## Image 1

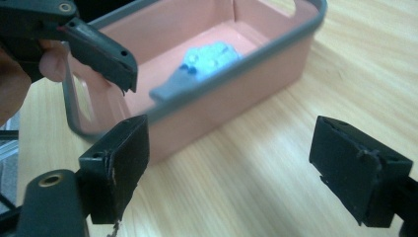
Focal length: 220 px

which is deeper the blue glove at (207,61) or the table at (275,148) the blue glove
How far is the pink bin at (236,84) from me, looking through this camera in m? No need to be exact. 0.20 m
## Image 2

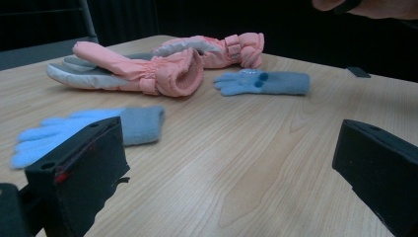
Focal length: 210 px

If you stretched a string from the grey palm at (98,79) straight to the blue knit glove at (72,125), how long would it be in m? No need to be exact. 0.09 m
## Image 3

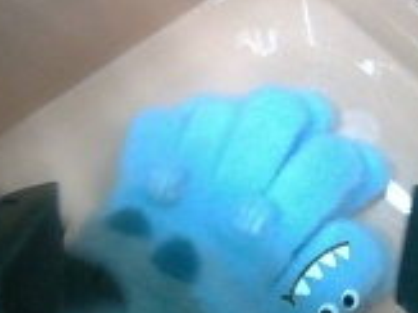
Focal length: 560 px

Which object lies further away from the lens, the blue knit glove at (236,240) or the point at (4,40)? the point at (4,40)
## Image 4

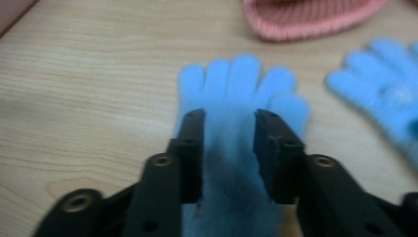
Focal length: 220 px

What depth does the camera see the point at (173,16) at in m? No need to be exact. 0.19 m
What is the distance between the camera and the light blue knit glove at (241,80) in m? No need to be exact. 0.12 m
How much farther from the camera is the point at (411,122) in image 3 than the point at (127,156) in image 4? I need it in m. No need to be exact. 0.06 m
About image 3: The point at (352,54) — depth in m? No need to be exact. 0.21 m
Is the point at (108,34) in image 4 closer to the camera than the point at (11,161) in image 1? yes
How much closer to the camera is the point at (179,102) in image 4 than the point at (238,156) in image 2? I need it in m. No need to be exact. 0.05 m
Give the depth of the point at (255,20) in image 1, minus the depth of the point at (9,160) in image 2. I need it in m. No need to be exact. 0.13 m
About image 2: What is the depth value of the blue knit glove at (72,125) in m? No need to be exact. 0.22 m
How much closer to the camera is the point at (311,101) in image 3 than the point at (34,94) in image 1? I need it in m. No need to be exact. 0.17 m
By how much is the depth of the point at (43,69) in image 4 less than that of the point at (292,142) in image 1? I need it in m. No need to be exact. 0.05 m
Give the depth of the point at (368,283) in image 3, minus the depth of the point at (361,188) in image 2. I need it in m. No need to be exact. 0.08 m
